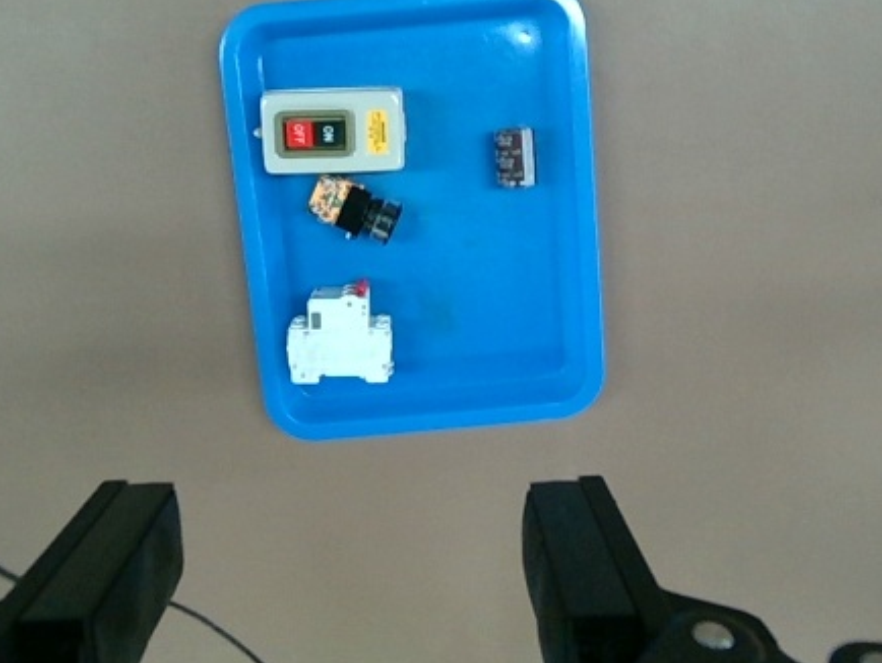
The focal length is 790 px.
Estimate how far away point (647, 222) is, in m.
0.62
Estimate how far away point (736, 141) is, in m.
0.61
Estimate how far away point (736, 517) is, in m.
0.67
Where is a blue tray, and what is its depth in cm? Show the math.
Position in the image: (484, 277)
Opposite edges: (242, 227), (594, 193)
Size in the image = √((594 − 242)² + (227 − 193)²) = 354 px
True size ≈ 26.3 cm
Depth = focal length × true size / size in the image = 790 × 26.3 / 354 = 58.7 cm
